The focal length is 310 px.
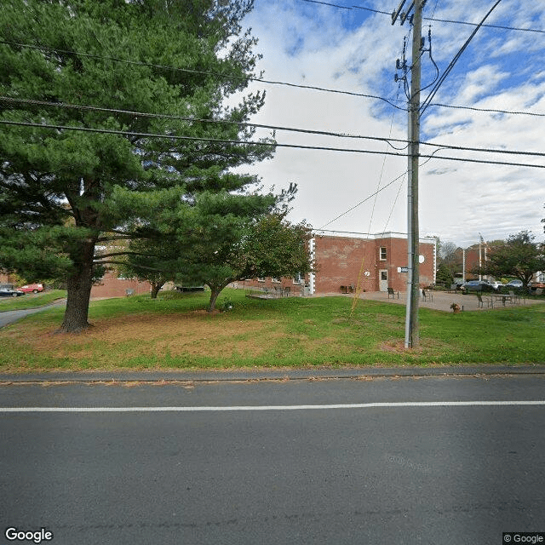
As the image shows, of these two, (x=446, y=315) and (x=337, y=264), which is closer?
(x=446, y=315)

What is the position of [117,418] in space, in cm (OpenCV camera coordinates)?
(-206, 195, 414)

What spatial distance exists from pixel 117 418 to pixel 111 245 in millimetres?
26751

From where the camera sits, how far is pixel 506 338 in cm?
902

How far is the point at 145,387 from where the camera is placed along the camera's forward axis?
17.9 ft

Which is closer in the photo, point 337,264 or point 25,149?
point 25,149

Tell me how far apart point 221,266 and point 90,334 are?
4393 mm

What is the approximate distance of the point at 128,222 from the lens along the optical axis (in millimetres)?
8375

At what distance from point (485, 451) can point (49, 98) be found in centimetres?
1071

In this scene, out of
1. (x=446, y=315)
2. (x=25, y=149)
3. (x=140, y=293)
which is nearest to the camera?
(x=25, y=149)

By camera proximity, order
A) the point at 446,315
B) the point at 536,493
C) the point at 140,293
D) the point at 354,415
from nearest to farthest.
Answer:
the point at 536,493 < the point at 354,415 < the point at 446,315 < the point at 140,293

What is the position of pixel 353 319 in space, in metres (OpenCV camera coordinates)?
(3.22, 1.87, 12.30)

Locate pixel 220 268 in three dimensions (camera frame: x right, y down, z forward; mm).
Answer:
(-1608, -118, 9531)

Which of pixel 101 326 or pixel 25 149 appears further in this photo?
pixel 101 326

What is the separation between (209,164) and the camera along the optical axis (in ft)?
32.2

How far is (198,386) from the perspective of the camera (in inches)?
217

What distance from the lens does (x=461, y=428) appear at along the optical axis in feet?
12.6

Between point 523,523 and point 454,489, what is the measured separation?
0.49 metres

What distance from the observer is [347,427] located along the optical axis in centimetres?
388

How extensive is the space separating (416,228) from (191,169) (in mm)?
6305

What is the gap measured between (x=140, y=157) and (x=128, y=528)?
27.2 ft

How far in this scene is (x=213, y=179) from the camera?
30.1 feet

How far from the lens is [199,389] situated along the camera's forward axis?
5.33 m
